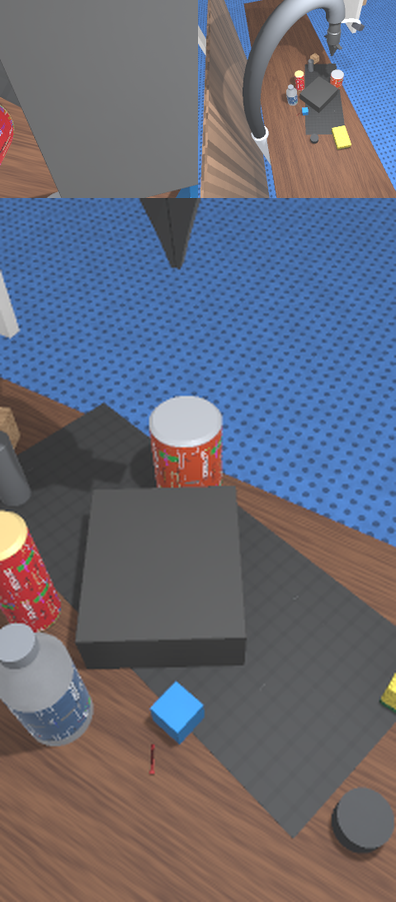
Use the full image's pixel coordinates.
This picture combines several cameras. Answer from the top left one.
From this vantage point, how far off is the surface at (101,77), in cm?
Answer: 39.4 centimetres.
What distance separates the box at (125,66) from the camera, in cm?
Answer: 38.8 centimetres.
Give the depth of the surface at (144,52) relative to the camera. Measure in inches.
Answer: 15.1 inches.
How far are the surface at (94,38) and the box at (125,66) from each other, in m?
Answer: 0.027 metres.
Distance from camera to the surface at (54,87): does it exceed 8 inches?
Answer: Yes.
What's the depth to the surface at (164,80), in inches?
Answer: 15.3 inches.
